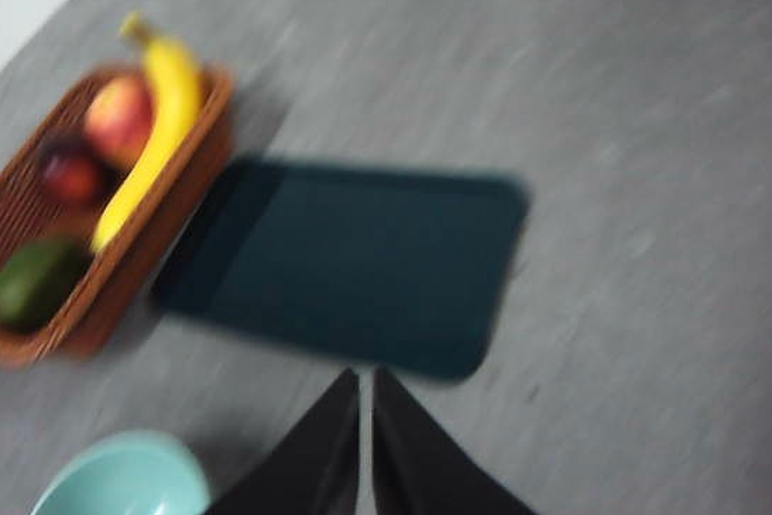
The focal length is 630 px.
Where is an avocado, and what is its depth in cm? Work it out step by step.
Location: (43, 273)
Endpoints: (1, 325), (68, 238)
Size in the image = sqrt((68 - 1)^2 + (325 - 238)^2) = 110 px
Physical size: about 8.0 cm
Depth = focal length * physical size / size in the image = 630 * 8.0 / 110 = 45.8 cm
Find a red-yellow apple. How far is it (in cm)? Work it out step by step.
Location: (120, 112)
Endpoints: (102, 156), (141, 78)
Size in the image = sqrt((141 - 102)^2 + (156 - 78)^2) = 87 px
Physical size: about 8.2 cm
Depth = focal length * physical size / size in the image = 630 * 8.2 / 87 = 59.4 cm
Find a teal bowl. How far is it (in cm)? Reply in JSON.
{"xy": [123, 498], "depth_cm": 39.0}
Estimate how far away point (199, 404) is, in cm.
43.2
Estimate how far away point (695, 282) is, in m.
0.37
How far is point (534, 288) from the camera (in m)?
0.40
